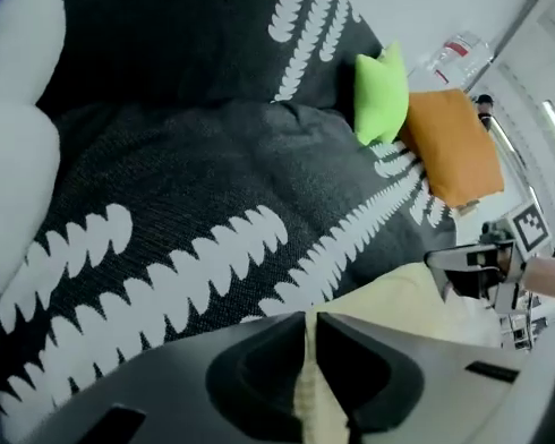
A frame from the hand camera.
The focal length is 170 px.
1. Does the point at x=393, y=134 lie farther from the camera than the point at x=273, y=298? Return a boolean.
true
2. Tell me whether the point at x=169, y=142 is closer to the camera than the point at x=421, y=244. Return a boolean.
true
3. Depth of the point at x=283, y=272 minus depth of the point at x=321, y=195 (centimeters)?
-7.9 cm
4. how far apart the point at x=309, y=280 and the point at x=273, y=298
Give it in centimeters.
3.7 cm
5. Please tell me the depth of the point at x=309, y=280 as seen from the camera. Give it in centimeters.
14.0 cm
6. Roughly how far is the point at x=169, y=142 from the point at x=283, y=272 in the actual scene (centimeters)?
17.1 cm
